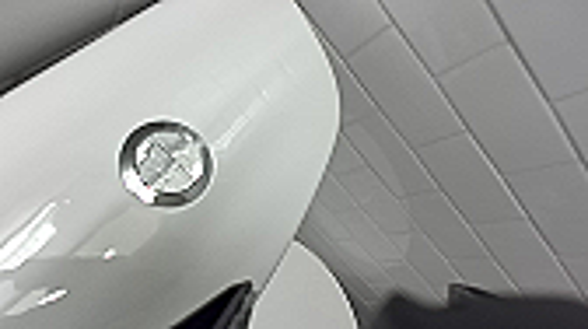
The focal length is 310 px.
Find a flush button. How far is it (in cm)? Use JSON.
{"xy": [166, 162], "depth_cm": 20.5}
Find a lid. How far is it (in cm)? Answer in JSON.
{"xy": [302, 292], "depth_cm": 70.0}
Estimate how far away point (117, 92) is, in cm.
20.1
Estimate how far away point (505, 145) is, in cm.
35.8
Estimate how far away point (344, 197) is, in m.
0.578
